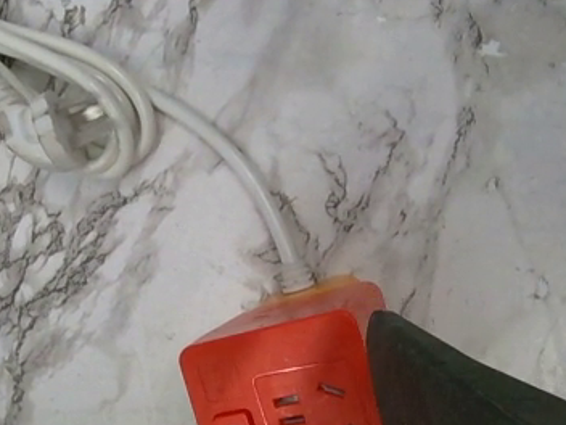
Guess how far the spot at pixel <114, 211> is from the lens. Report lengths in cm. about 29.8 cm
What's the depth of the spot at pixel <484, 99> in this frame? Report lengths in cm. about 25.9 cm
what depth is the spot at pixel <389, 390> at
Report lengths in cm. about 13.4 cm
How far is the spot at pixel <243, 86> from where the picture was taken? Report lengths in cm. about 28.0 cm
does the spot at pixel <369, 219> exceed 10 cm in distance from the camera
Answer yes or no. yes
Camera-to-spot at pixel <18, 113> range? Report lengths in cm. about 25.9 cm
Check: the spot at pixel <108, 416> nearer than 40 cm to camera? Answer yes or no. yes
